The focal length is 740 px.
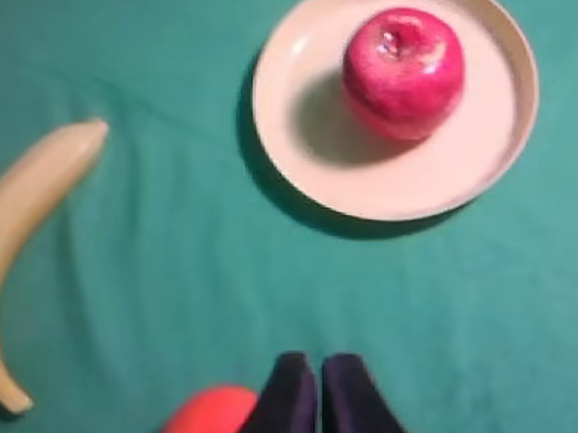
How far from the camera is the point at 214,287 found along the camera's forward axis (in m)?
0.481

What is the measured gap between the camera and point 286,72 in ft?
1.692

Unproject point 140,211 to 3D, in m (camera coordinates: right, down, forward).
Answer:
(-0.101, -0.004, 0.511)

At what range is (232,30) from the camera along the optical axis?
0.549 metres

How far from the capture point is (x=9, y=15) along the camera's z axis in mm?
594

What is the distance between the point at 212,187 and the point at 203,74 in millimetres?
91

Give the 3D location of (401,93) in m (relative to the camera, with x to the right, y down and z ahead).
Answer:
(0.066, -0.073, 0.434)

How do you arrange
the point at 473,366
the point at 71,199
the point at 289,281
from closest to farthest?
1. the point at 473,366
2. the point at 289,281
3. the point at 71,199

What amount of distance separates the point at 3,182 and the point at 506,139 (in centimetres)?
33.1

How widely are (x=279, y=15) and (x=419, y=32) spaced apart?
14.1 centimetres

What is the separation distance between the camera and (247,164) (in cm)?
50.8

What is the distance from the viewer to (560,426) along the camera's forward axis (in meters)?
0.411

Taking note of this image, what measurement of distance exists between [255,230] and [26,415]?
183 mm

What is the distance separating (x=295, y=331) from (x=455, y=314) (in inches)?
3.85

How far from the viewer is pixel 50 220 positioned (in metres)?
0.521

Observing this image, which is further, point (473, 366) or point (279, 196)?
point (279, 196)

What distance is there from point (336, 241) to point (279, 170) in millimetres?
59

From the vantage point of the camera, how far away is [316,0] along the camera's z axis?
0.519m

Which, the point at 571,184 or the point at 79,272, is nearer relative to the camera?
the point at 571,184

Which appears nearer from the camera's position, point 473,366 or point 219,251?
point 473,366

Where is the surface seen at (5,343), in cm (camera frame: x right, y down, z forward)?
(-18.5, 8.3, 49.6)

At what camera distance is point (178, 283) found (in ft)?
1.598

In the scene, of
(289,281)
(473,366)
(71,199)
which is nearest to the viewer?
(473,366)
